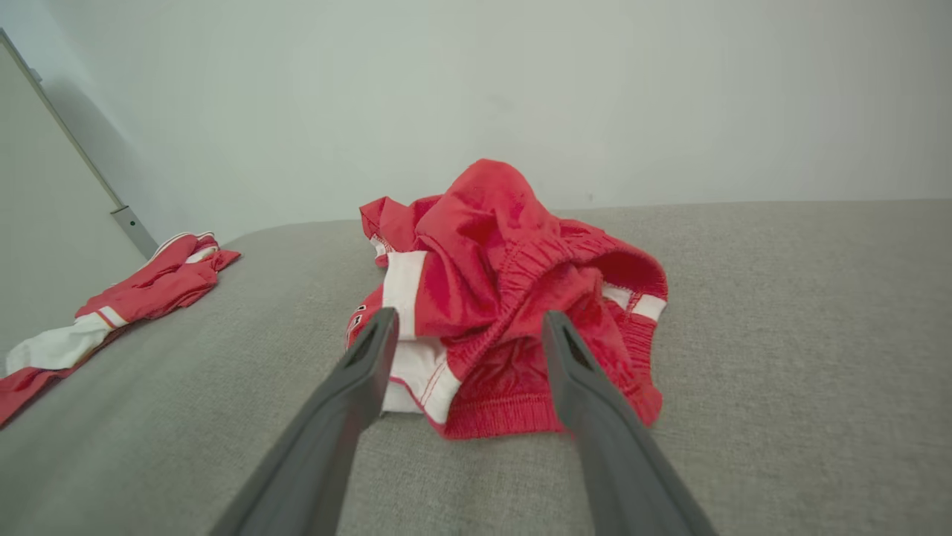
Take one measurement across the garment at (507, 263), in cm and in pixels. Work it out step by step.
Real size ≈ 12.8 cm
Edge pixels: (507, 164), (507, 433)
Size in the image = 433 − 164 = 269 px
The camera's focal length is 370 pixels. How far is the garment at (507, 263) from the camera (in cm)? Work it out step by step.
Depth = focal length × real size / size in the image = 370 × 12.8 / 269 = 17.6 cm
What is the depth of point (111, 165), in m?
0.990
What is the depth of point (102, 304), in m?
0.373
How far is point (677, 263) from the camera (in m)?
0.241
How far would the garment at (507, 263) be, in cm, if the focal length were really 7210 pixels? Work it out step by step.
Depth = focal length × real size / size in the image = 7210 × 12.8 / 269 = 343.1 cm
